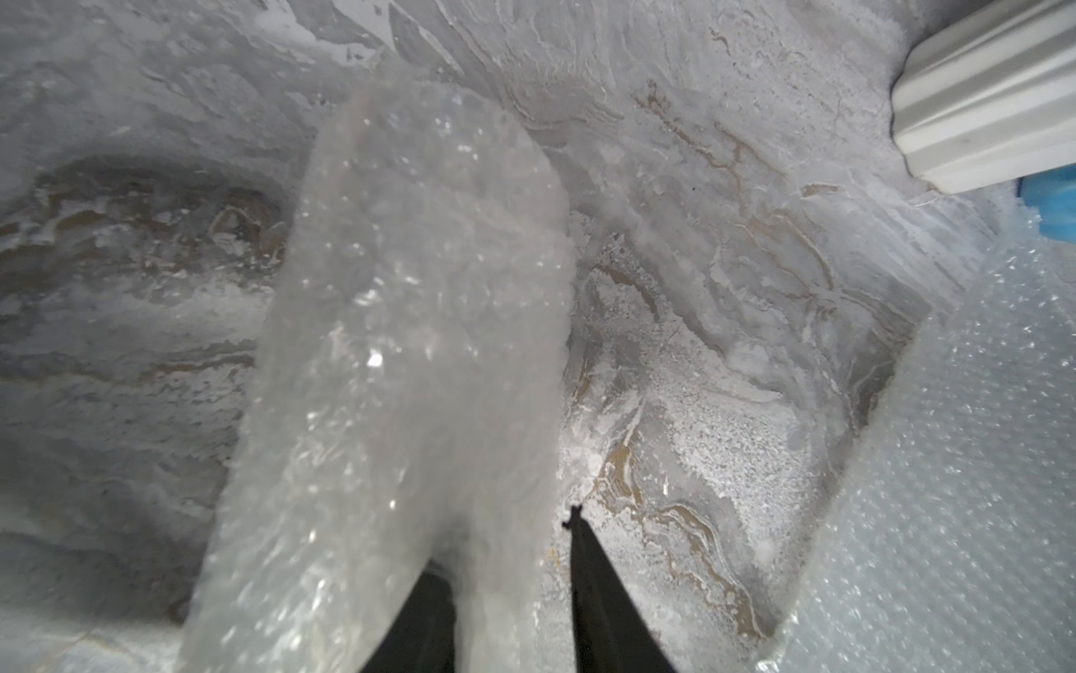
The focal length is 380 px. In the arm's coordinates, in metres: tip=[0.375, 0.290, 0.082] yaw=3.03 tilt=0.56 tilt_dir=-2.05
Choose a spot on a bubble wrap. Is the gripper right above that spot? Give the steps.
Bubble wrap: pixel (939, 585)
Spot straight below the gripper: (489, 466)
Error right in the image ≈ 0.261 m
Error up in the image ≈ -0.076 m
Image right, in the arm's axes = (cos(yaw), sin(yaw)) = (cos(3.03), sin(3.03)) = (-0.994, 0.111)
Image up, in the arm's axes = (-sin(yaw), cos(yaw)) = (-0.111, -0.994)
Move = error right * image right + error up * image up = 0.261 * (-0.994, 0.111) + (-0.076) * (-0.111, -0.994) = (-0.251, 0.105) m
Goal = tip + move = (0.375, 0.290) + (-0.251, 0.105) = (0.124, 0.395) m
Length of the move = sqrt((-0.251)^2 + 0.105^2) = 0.272 m
Lined up (within 0.02 m)? 0.272 >= 0.02, so no
